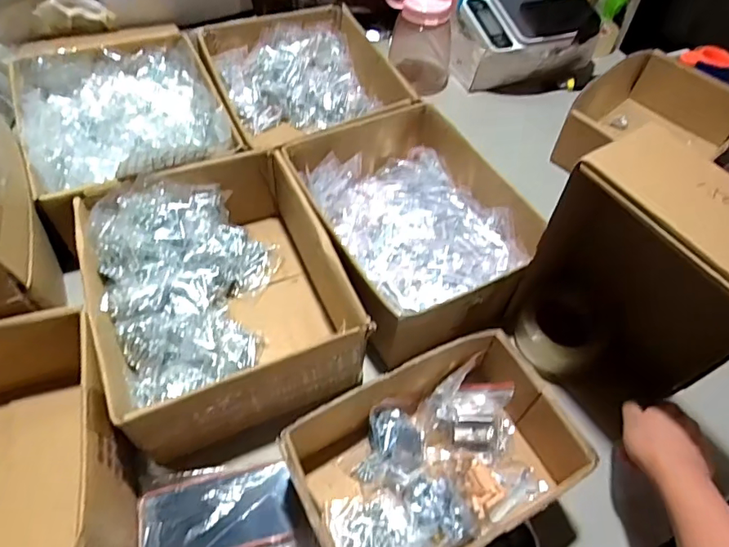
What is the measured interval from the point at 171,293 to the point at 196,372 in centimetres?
9.9

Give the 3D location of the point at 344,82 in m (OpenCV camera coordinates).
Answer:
(-0.035, -0.340, 0.921)

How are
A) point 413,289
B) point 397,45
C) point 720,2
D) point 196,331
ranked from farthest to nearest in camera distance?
point 720,2
point 397,45
point 413,289
point 196,331

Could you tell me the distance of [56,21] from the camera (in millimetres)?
850

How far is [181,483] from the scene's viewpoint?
54.4cm

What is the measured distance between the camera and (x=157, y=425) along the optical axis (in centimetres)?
49.6

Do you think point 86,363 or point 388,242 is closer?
point 86,363

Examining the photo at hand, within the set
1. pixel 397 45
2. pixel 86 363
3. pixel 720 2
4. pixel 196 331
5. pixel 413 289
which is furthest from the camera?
pixel 720 2

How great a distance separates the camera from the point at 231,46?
88.6cm

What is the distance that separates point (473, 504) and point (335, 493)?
5.27 inches

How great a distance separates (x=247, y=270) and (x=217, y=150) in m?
0.163

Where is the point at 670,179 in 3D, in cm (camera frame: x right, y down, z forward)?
(28.1, -8.6, 45.7)

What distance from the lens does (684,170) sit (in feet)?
1.482

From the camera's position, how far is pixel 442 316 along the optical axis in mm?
576

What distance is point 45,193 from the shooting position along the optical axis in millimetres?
636

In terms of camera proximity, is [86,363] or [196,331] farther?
[196,331]

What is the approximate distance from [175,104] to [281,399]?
0.522 metres

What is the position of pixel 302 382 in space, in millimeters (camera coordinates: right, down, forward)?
(-66, 118, 560)

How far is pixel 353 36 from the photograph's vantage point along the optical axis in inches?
37.01

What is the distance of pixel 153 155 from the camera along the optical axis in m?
0.652

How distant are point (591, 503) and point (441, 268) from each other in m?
0.326

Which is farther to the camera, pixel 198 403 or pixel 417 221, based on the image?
pixel 417 221

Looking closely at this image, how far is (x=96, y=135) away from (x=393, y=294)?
501 mm
